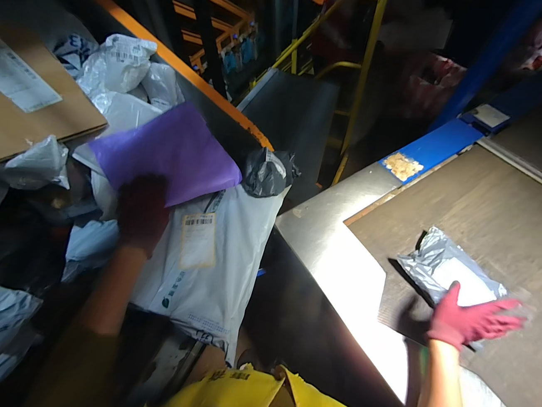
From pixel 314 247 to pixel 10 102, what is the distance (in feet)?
2.227

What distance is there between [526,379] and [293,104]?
142.9 centimetres

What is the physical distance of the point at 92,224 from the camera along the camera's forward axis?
67.6cm

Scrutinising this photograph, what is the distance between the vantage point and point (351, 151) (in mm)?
1813

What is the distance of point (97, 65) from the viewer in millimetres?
580

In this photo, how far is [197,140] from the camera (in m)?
0.528

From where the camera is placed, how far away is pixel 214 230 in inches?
20.96

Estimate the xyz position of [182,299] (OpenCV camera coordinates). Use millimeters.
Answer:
(-172, 187, 450)

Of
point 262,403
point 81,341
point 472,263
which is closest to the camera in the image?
point 262,403

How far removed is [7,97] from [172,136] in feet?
0.924

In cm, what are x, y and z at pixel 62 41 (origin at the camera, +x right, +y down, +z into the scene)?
(-45.6, -35.4, 50.8)

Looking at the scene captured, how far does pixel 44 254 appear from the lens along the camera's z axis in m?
0.631

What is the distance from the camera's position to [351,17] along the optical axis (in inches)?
49.47

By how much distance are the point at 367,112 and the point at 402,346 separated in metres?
1.587

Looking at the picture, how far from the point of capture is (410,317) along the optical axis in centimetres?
52.5

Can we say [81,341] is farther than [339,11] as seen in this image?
No

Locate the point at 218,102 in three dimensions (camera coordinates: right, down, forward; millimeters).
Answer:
(-146, -278, 641)

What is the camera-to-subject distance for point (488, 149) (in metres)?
0.789

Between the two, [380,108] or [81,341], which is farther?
[380,108]

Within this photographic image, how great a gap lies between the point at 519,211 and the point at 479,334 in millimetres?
479

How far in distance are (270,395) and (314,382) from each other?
0.365 metres

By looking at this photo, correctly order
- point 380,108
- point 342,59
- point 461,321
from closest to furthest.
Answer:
point 461,321, point 342,59, point 380,108
